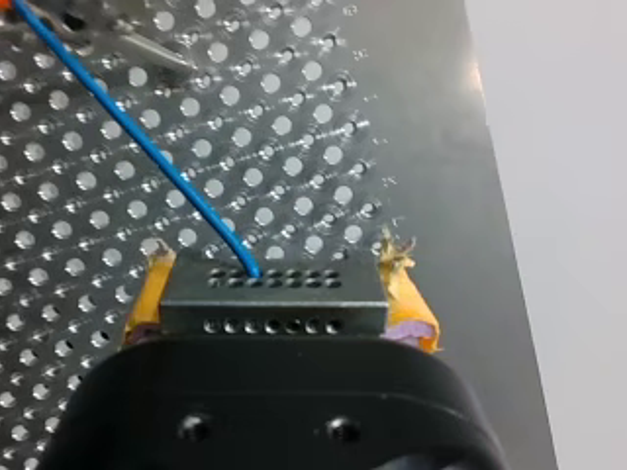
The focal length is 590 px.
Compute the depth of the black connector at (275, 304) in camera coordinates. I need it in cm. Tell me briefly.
Relative to the camera, the black connector at (275, 304) sits at a depth of 10.8 centimeters.
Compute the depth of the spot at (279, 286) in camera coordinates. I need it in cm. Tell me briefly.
Relative to the camera, the spot at (279, 286) sits at a depth of 11.3 centimeters.
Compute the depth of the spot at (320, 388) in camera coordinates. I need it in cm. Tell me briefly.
Relative to the camera, the spot at (320, 388) sits at a depth of 8.1 centimeters.
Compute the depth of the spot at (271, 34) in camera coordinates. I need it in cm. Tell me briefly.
Relative to the camera, the spot at (271, 34) sits at a depth of 27.1 centimeters.
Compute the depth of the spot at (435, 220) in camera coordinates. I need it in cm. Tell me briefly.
Relative to the camera, the spot at (435, 220) sits at a depth of 28.6 centimeters.
